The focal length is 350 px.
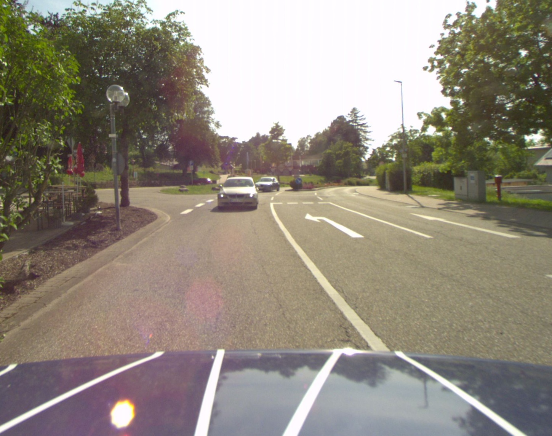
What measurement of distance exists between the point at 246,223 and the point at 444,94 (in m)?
13.5

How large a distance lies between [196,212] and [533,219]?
11.7 m

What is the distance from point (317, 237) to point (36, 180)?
260 inches

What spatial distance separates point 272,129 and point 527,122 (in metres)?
44.4

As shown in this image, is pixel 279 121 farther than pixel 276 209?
Yes

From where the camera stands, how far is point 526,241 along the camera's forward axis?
8.98m

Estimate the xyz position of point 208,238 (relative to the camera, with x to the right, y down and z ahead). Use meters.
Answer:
(-1.79, 0.52, 8.85)

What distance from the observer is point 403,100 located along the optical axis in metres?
23.9

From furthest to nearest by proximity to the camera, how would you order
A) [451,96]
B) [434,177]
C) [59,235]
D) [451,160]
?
[434,177], [451,160], [451,96], [59,235]

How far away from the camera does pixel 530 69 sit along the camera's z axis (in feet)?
44.5

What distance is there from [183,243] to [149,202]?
1278 cm

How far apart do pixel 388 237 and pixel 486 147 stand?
11805 millimetres

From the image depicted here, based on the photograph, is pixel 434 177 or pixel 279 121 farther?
pixel 279 121

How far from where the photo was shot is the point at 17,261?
5495 mm

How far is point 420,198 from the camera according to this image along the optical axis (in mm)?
20881

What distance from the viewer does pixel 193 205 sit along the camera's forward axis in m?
18.1

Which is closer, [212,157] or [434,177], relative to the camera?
[434,177]

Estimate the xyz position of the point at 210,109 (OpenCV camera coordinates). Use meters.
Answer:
(-14.18, -23.03, 70.25)

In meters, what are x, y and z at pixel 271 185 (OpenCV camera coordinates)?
(-0.68, -3.08, 32.68)

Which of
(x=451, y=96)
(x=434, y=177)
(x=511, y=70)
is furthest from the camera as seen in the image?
(x=434, y=177)

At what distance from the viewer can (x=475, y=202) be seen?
17230mm

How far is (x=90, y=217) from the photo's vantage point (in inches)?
428

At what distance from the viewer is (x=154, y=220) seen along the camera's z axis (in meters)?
11.7
